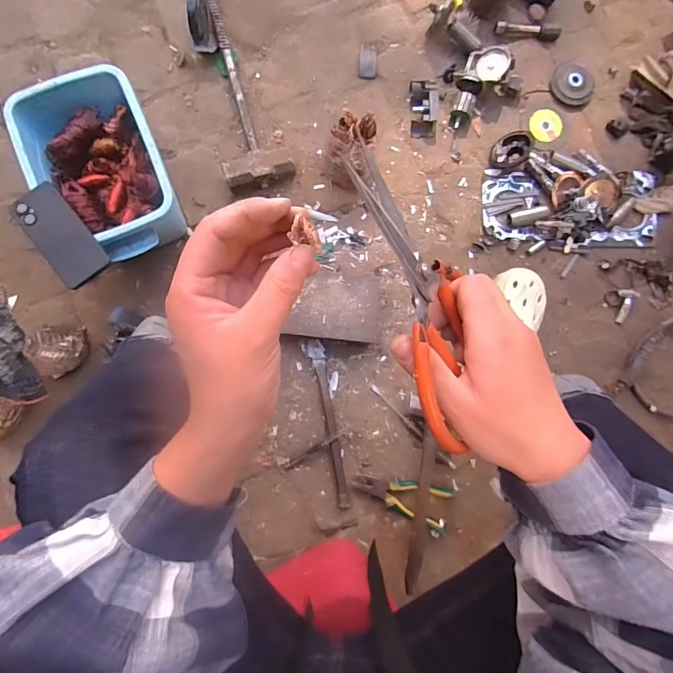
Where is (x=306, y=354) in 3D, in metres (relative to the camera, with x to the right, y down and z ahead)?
(-0.055, 0.035, 0.776)

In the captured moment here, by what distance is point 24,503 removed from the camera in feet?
0.945

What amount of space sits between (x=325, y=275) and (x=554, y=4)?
684 mm

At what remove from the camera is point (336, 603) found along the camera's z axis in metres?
0.529

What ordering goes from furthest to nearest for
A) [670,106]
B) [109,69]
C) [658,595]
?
[670,106]
[109,69]
[658,595]

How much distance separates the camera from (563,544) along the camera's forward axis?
257 millimetres

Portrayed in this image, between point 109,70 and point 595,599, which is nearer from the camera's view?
point 595,599

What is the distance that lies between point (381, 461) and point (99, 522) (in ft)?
1.889

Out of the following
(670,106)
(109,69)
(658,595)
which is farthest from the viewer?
(670,106)

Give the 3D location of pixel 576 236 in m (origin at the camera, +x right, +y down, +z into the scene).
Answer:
(0.441, -0.183, 0.753)

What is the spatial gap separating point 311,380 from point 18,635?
0.566 m

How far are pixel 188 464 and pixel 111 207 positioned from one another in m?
0.597

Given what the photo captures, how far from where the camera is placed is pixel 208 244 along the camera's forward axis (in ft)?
0.724

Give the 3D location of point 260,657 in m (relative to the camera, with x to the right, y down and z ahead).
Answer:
(-0.071, 0.300, 0.387)

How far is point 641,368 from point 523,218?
348mm

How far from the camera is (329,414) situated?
0.771 metres

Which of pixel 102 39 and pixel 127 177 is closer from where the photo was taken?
pixel 127 177

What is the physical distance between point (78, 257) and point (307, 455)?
49.6 centimetres

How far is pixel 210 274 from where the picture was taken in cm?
22.7

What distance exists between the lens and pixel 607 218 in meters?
0.756

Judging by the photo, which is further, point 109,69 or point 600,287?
point 600,287

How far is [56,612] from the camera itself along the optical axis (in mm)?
234

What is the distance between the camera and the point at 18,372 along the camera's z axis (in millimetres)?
585
